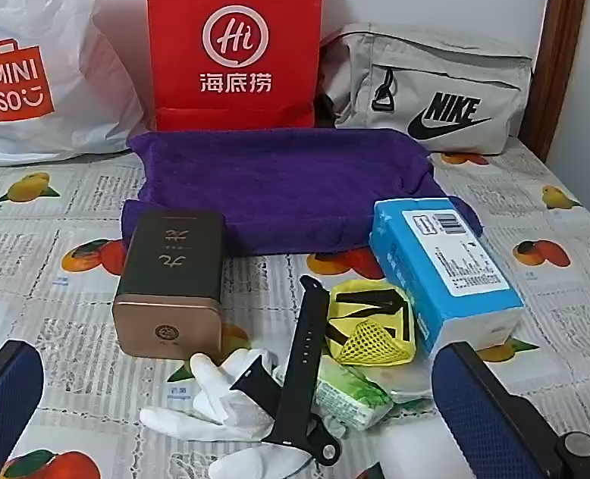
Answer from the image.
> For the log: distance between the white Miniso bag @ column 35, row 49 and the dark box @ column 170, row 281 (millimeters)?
approximately 336 mm
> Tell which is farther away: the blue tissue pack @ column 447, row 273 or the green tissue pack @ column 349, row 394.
the blue tissue pack
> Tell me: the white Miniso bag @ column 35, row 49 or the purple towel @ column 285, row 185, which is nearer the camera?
the white Miniso bag
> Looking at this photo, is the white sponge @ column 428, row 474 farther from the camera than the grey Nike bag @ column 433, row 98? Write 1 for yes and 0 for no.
0
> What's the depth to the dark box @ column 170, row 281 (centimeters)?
approximately 33.8 cm
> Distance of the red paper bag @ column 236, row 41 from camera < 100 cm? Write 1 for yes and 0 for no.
1
